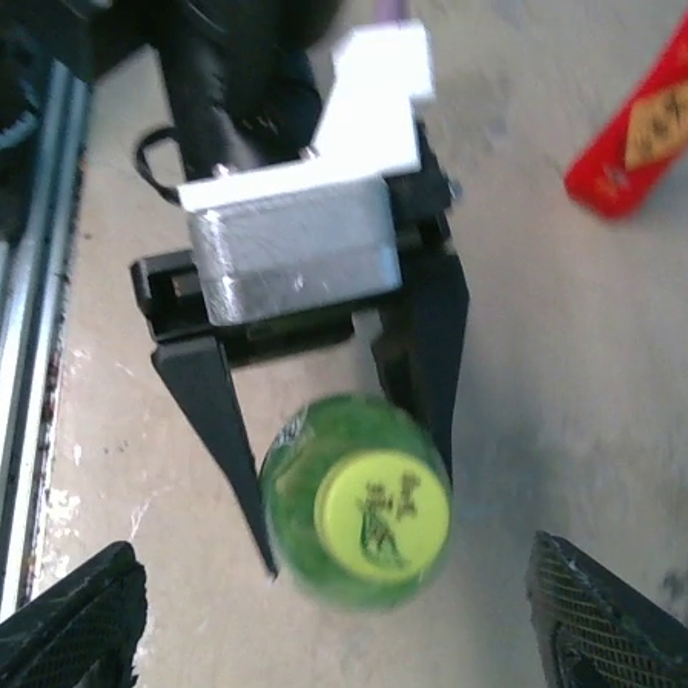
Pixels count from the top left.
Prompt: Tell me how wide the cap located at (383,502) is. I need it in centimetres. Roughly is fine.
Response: 3 centimetres

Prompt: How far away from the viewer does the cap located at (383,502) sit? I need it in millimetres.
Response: 136 millimetres

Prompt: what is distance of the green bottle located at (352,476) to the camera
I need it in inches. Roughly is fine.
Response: 5 inches

